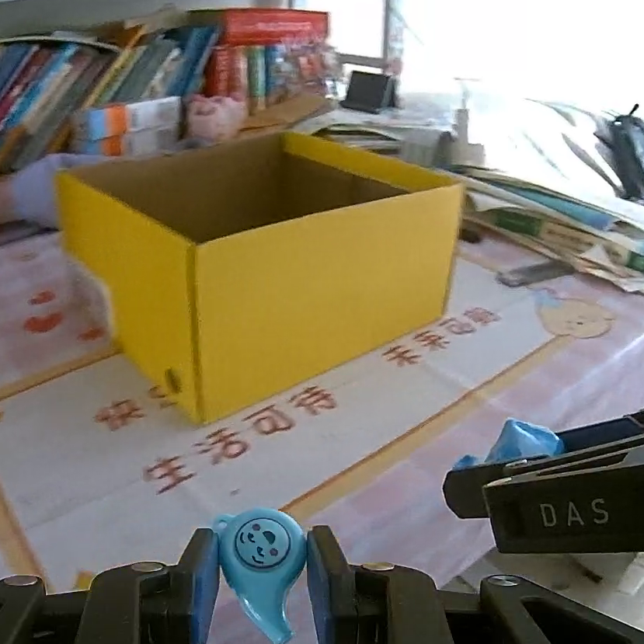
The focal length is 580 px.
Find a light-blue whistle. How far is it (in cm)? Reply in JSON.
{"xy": [259, 544], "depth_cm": 12.5}
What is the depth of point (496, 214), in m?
0.619
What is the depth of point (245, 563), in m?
0.123
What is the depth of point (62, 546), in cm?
27.1
